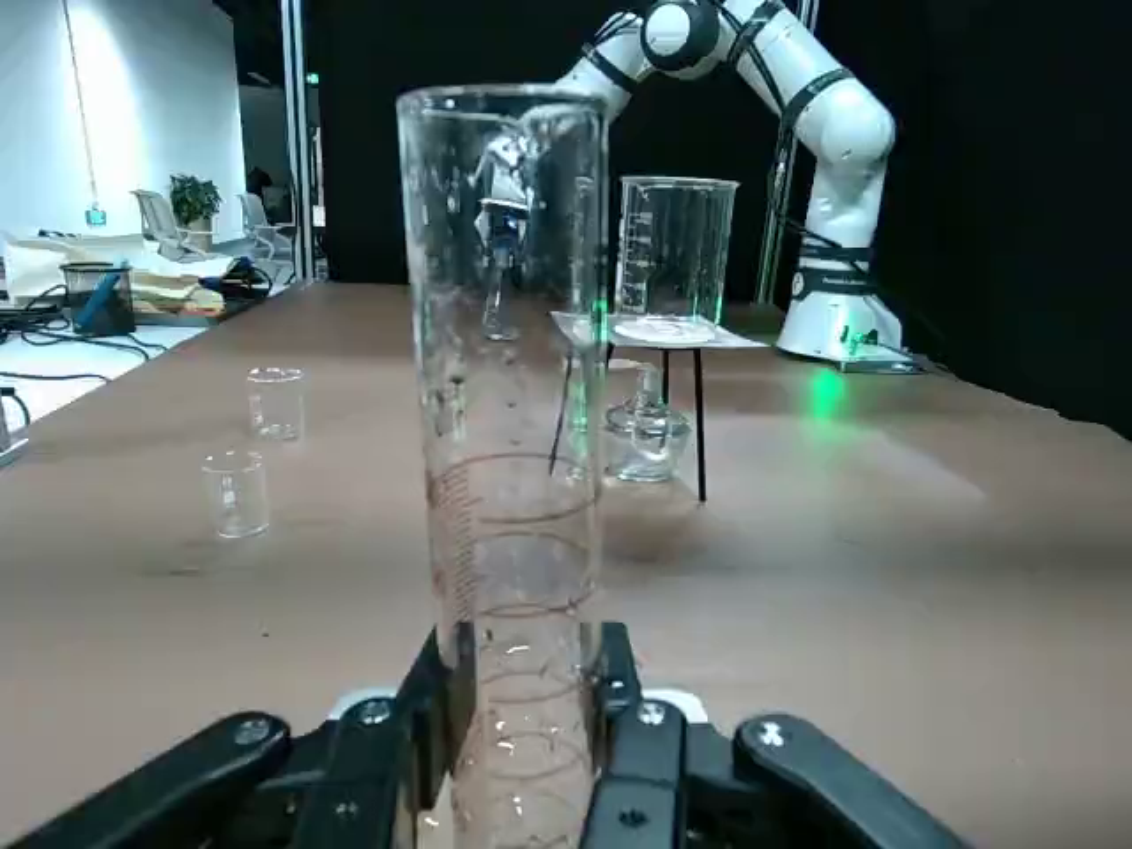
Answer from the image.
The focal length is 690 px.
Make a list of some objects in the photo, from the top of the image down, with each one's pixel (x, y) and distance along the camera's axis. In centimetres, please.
1. clear glass beaker: [673, 230], 52.0 cm
2. black mesh pen holder: [98, 294], 102.4 cm
3. clear glass beaker: [276, 395], 62.1 cm
4. clear glass beaker: [236, 490], 45.8 cm

